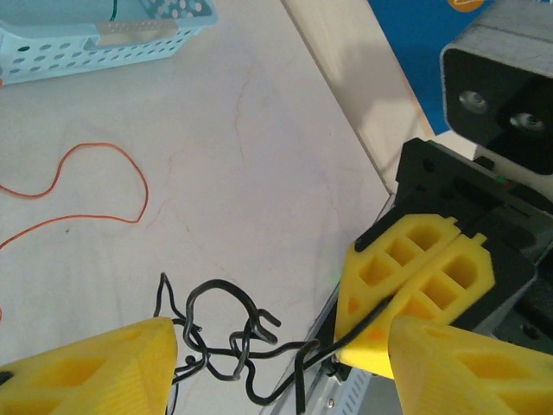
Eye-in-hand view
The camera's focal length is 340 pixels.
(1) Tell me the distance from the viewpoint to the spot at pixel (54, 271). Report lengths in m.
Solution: 0.255 m
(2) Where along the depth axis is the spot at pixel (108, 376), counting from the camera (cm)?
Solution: 6.3 cm
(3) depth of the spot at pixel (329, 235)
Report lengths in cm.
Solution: 51.2 cm
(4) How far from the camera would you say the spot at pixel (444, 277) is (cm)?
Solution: 11.7 cm
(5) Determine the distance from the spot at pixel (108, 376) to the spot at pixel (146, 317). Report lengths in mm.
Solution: 251 mm
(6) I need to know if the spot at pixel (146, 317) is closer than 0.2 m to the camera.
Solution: no
